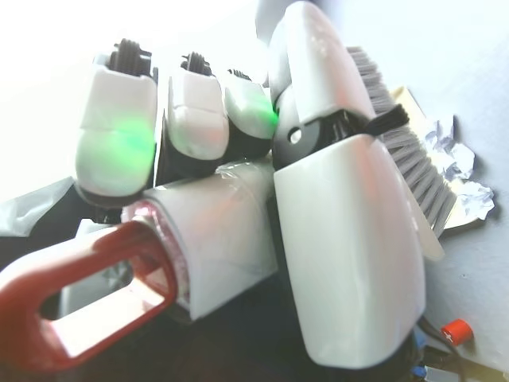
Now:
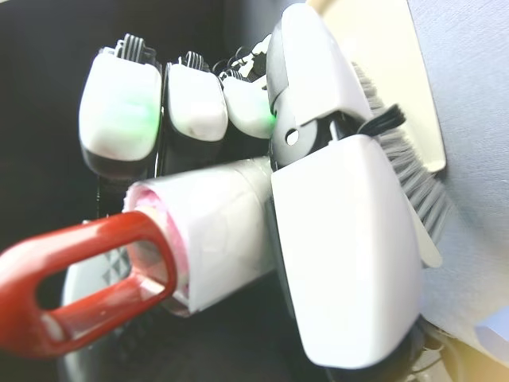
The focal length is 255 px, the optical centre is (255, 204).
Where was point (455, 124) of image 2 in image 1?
[477, 191]
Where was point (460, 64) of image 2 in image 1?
[469, 154]
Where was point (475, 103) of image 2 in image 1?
[486, 177]
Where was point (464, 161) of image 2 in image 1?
[491, 216]
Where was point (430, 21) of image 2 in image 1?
[443, 131]
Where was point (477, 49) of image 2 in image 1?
[477, 145]
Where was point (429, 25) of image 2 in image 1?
[443, 133]
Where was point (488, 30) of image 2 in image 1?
[480, 134]
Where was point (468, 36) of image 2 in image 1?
[469, 138]
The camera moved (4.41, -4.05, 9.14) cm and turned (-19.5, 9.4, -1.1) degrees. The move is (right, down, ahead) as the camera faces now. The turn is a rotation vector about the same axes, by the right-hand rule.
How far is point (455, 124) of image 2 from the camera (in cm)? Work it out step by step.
Same point in image 1: (477, 191)
Lens distortion: too large to triangulate
Estimated depth ~ 17.5 cm
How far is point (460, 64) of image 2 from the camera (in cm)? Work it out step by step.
Same point in image 1: (469, 154)
Lens distortion: too large to triangulate
Estimated depth ~ 15.4 cm
